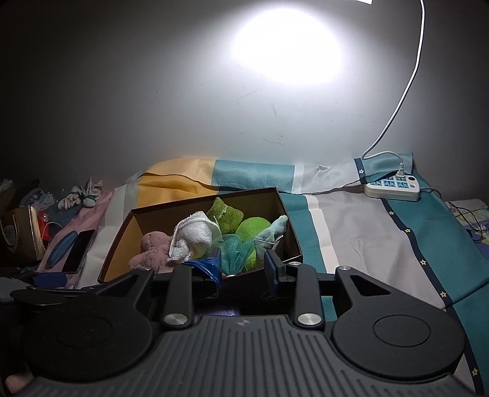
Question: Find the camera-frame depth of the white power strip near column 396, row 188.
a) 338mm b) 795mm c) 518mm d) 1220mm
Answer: c)

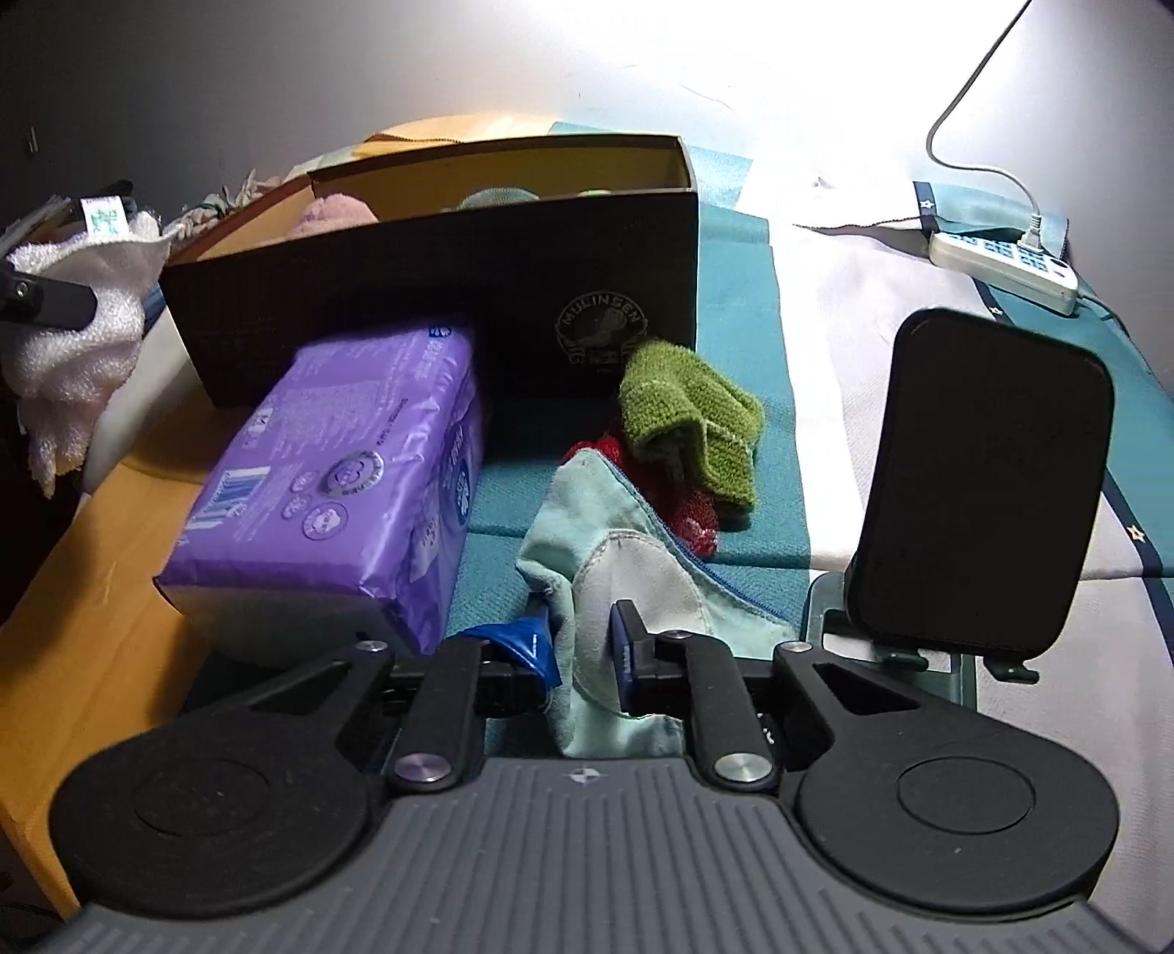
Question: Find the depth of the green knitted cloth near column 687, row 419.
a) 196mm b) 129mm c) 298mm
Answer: a)

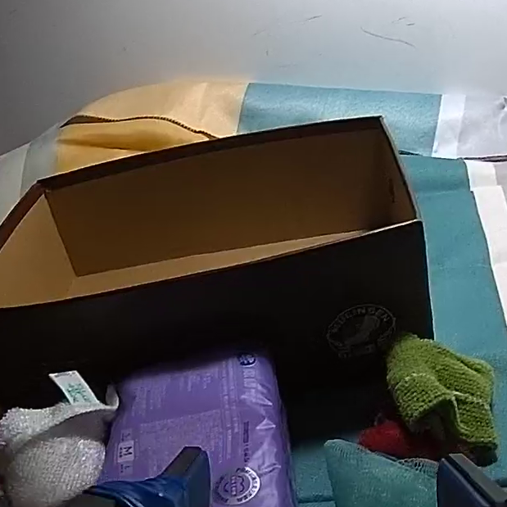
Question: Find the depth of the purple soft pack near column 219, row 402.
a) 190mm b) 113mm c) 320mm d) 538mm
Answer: c)

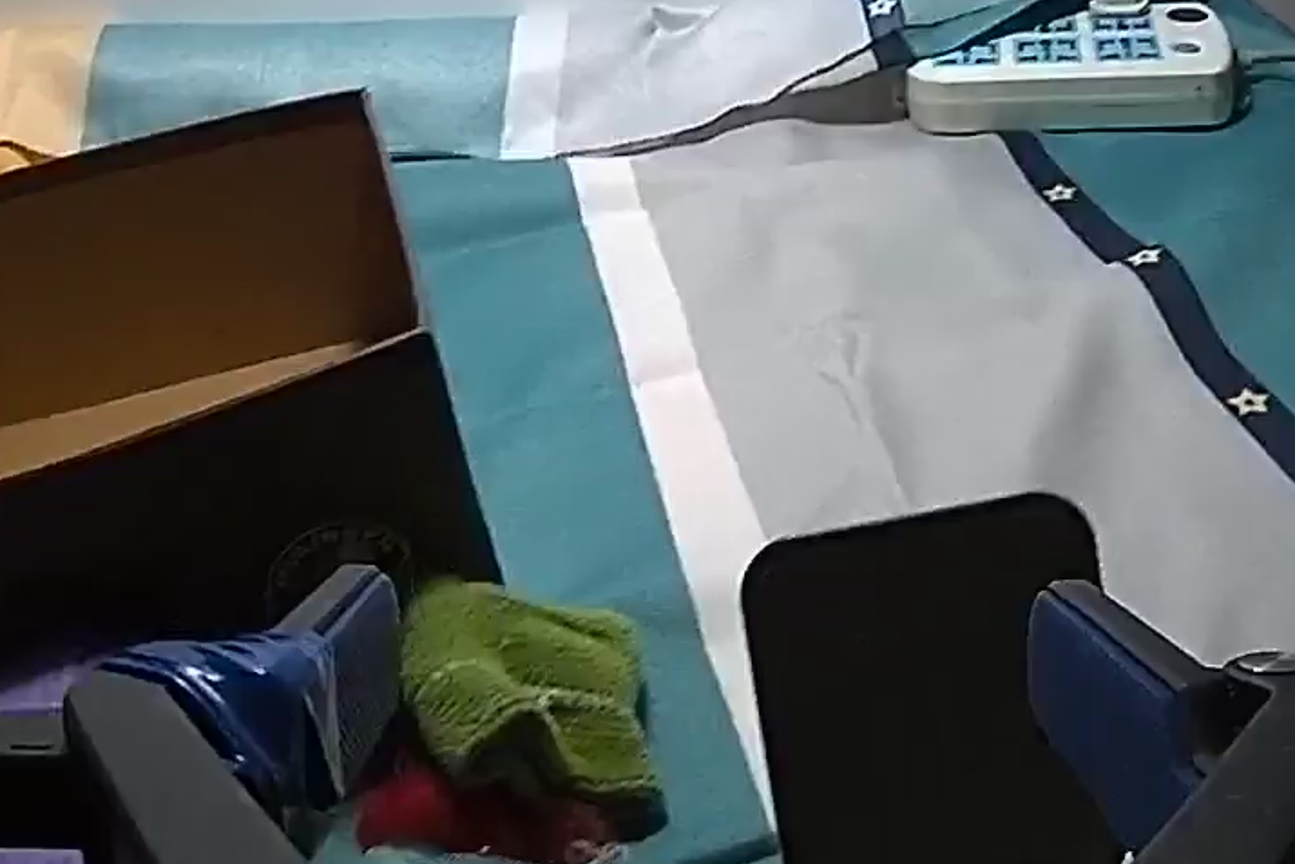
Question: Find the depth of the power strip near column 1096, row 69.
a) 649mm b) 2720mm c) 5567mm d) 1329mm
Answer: a)

